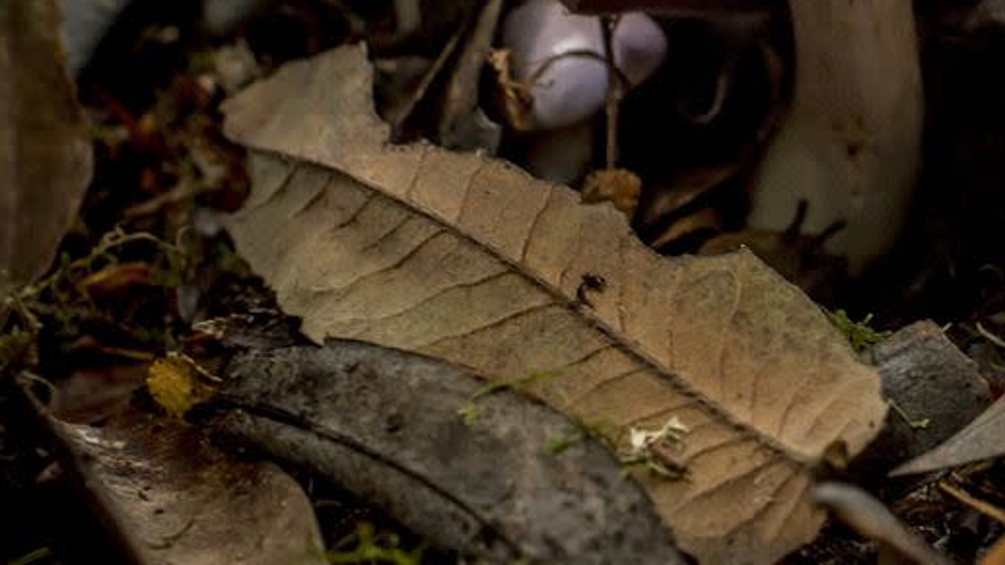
<question>What's nearer the camera in this picture, the dry brown leaf at pixel [8, 63] or the large dried leaf at pixel [553, 305]?</question>
<answer>large dried leaf</answer>
<question>The large dried leaf at pixel [553, 305] from the dry brown leaf at pixel [8, 63], distance? In cm, please.</question>
<answer>10.7</answer>
